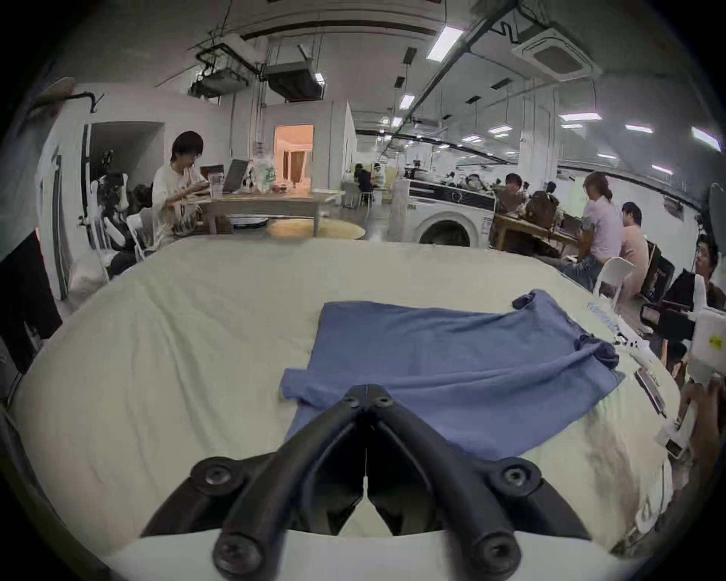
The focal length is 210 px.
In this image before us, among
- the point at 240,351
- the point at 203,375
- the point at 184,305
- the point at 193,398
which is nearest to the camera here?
the point at 193,398

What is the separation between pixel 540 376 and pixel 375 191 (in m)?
6.364

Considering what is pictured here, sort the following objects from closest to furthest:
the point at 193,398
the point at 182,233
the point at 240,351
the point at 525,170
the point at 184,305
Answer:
1. the point at 193,398
2. the point at 240,351
3. the point at 184,305
4. the point at 182,233
5. the point at 525,170

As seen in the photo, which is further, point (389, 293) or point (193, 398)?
point (389, 293)

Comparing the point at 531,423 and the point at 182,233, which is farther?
the point at 182,233

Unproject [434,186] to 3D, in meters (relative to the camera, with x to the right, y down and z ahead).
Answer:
(0.410, -0.603, 1.106)

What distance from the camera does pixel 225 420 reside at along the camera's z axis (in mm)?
190

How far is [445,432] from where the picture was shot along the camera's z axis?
20.9 cm

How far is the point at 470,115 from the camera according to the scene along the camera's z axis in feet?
17.751

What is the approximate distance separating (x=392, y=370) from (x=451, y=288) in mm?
337

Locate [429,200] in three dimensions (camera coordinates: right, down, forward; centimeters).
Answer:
(38.1, -52.1, 113.2)

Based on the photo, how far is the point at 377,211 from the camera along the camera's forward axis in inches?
211.77

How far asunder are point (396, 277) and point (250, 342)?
402mm

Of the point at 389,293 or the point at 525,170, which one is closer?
the point at 389,293

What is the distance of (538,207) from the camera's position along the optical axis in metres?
1.134

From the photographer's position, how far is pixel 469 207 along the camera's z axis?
114.4cm

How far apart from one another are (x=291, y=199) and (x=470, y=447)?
985 mm

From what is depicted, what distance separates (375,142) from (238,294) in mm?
7476

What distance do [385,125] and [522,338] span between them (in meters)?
7.788

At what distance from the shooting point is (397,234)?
52.31 inches

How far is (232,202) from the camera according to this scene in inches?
34.59

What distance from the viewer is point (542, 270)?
81.5 centimetres

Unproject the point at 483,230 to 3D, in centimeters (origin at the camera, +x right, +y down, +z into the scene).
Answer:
(77.5, -39.2, 121.7)
